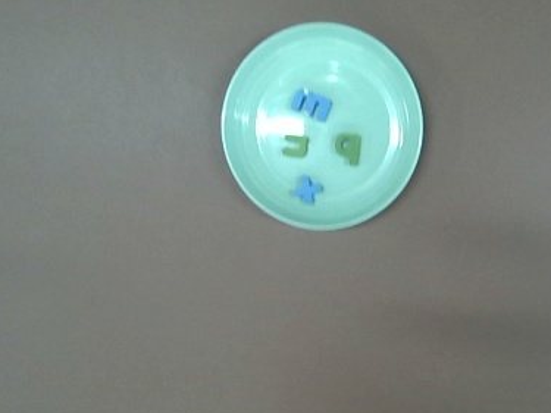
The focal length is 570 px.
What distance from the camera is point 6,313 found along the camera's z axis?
0.66m

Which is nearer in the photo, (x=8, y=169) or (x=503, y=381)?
(x=503, y=381)

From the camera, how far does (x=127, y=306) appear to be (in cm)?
64.1

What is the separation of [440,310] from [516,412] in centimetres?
14.8

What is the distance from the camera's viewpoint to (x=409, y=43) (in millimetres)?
582

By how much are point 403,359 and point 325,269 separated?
5.19 inches

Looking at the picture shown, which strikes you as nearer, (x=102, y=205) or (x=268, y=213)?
(x=268, y=213)

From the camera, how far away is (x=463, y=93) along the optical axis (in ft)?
1.90

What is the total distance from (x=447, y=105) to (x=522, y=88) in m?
0.08

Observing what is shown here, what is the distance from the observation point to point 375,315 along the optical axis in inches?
23.81

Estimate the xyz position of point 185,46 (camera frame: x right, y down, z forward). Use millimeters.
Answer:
(-88, -161, 614)

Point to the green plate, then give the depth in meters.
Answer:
[249,81], 0.591 meters

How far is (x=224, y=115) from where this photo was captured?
586 millimetres

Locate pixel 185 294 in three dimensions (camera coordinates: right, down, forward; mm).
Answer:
(-96, 97, 631)

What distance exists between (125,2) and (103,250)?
0.26 m

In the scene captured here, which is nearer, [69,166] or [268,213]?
[268,213]

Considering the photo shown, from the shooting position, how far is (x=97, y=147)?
633 mm

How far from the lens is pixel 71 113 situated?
63.5 cm
